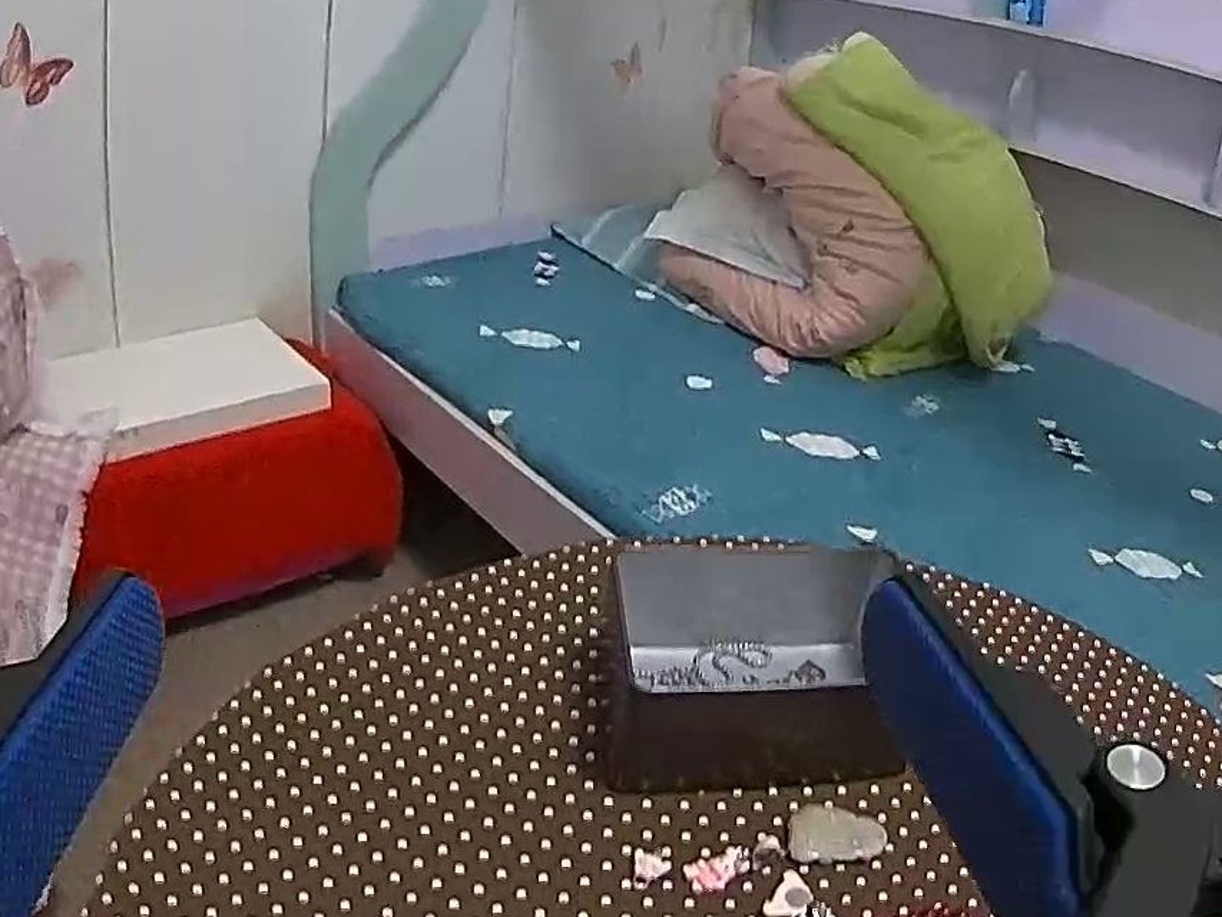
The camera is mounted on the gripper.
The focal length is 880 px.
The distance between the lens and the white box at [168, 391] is 129.5 centimetres.
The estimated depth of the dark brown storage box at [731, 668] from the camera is 41.2 centimetres.
